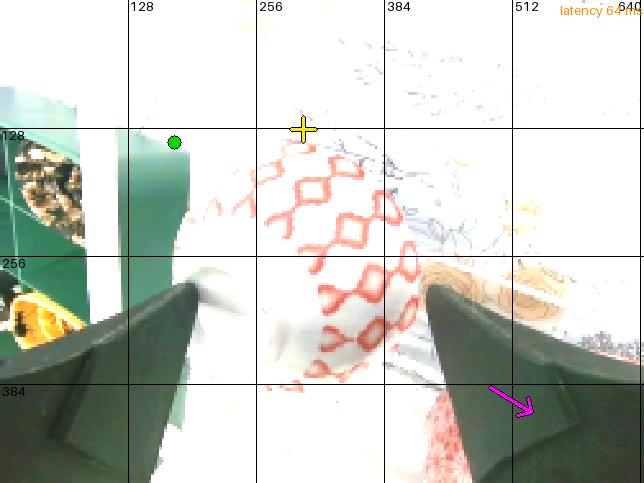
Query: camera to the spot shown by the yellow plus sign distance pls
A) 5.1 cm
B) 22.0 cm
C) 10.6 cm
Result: B
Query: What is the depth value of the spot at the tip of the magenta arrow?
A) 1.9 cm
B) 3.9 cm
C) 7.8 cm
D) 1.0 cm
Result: C
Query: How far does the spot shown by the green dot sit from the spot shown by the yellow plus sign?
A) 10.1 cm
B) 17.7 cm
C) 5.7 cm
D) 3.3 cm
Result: A
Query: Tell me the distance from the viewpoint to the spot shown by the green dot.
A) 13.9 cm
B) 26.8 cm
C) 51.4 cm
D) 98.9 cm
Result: B
